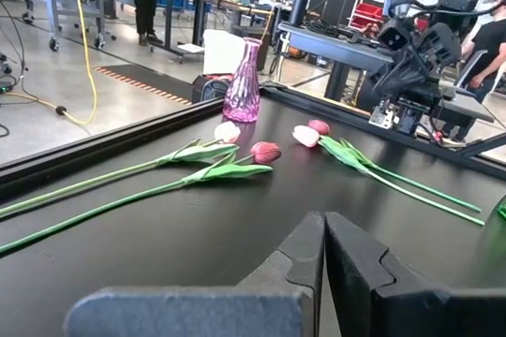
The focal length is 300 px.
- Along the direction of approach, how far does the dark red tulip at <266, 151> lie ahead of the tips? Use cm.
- 32.5 centimeters
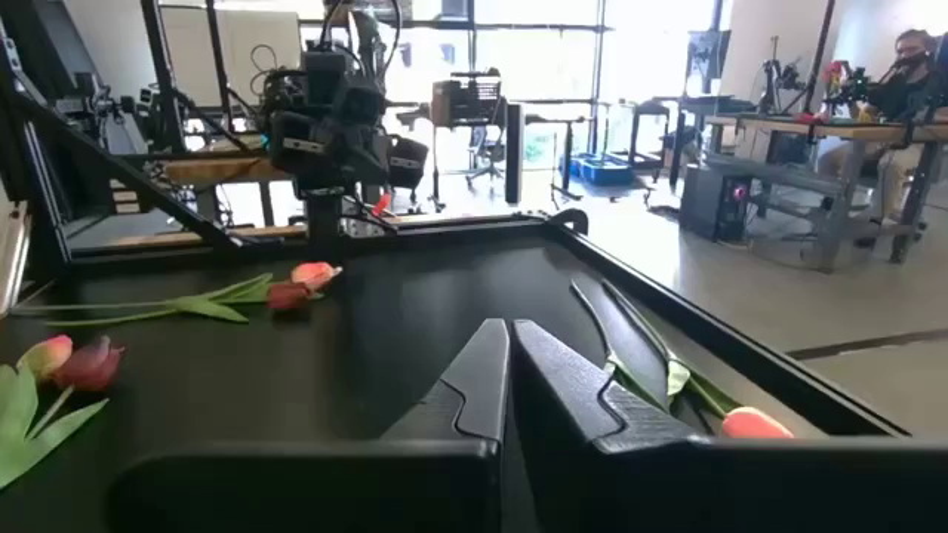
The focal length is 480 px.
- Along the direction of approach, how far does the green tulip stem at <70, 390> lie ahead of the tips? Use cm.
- 22.5 centimeters
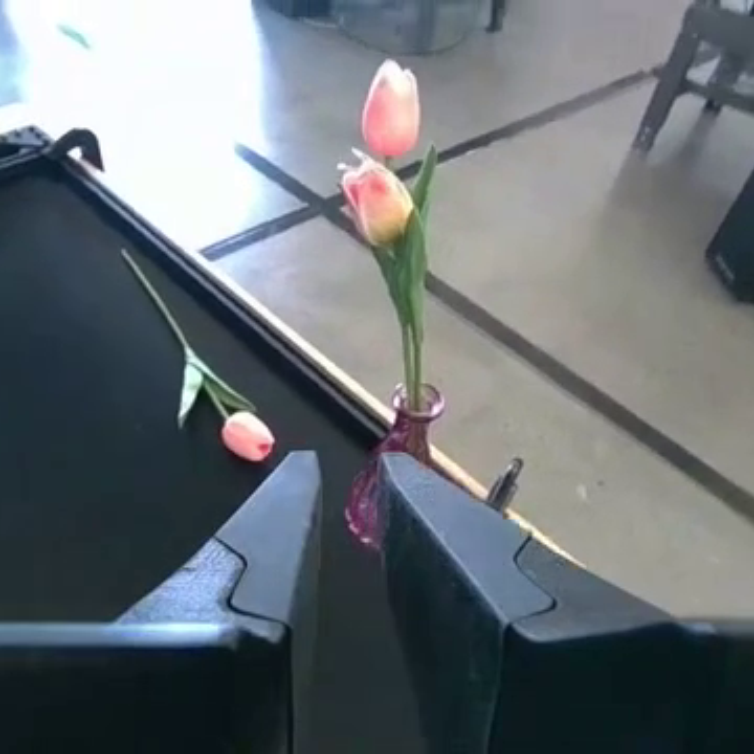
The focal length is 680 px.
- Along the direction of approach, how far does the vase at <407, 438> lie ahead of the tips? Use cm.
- 32.6 centimeters
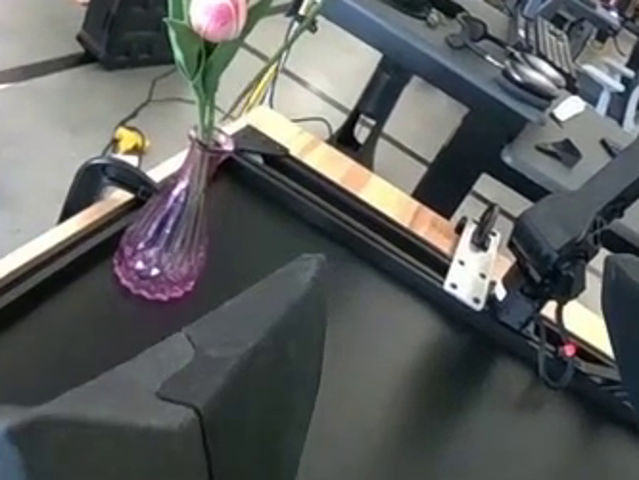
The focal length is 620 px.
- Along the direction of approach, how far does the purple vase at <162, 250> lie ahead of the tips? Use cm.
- 33.9 centimeters
